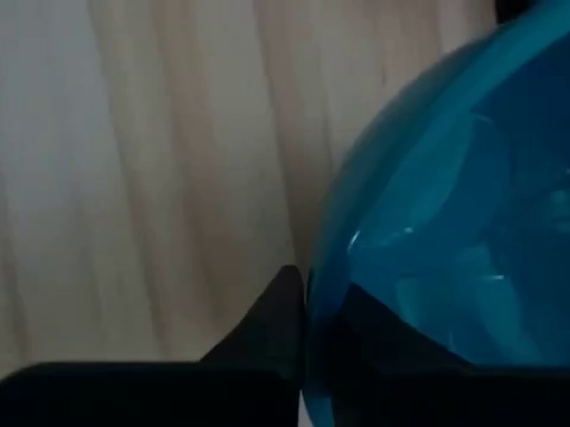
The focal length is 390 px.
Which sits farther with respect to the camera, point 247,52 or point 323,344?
point 247,52

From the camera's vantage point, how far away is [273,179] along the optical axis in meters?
0.14

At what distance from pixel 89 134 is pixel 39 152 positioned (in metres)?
0.01

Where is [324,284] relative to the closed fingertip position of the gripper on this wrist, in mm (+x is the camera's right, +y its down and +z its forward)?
(2, -4, -28)

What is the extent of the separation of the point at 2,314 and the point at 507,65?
0.458 feet

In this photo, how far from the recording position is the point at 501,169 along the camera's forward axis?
0.12 m

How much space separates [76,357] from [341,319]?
0.09 meters

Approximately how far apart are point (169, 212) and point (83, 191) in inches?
1.03

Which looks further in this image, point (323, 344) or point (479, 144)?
point (479, 144)

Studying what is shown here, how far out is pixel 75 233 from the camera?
113 mm

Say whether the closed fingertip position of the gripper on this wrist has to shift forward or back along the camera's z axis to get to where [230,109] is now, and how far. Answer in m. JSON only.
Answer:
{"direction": "forward", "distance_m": 0.022}

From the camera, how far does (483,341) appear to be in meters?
0.13

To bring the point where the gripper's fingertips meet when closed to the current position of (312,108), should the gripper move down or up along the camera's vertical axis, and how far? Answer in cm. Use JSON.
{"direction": "up", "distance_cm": 5.8}

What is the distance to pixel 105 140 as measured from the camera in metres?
0.12

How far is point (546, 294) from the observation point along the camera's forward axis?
134 mm

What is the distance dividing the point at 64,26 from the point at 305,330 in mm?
111

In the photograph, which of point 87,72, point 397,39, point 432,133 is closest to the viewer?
point 432,133

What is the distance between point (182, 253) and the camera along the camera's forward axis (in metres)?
0.12

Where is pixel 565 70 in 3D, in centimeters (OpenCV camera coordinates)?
(7.9, -4.0, 11.1)

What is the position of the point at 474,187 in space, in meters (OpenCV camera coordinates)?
(0.058, -0.008, 0.120)

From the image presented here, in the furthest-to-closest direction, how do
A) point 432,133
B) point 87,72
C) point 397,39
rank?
point 397,39 → point 87,72 → point 432,133

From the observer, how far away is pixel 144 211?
0.12 meters

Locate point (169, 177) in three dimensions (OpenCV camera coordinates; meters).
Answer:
(-0.038, -0.012, 0.123)

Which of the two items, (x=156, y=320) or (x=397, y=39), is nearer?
(x=156, y=320)

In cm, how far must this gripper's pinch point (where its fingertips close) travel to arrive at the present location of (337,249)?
3.3

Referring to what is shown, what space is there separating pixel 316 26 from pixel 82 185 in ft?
0.33

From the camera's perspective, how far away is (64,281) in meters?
0.11
